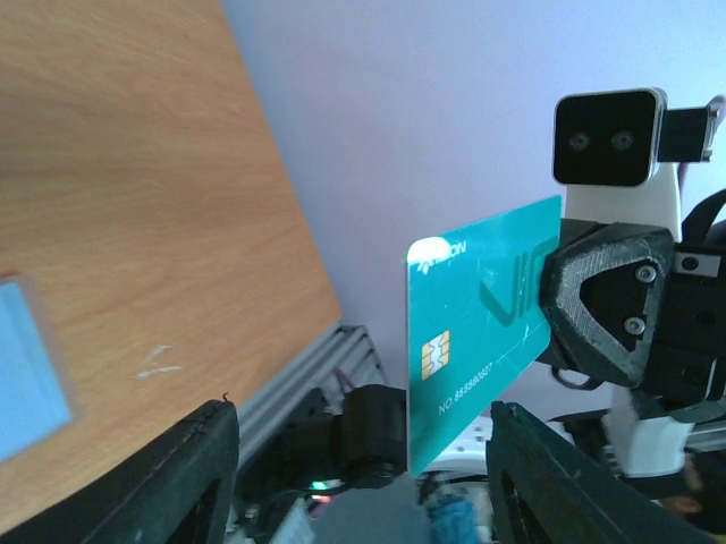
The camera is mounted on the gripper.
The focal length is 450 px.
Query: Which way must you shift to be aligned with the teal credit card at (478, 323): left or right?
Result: right
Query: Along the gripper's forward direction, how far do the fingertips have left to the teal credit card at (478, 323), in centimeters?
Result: 2.2 centimeters
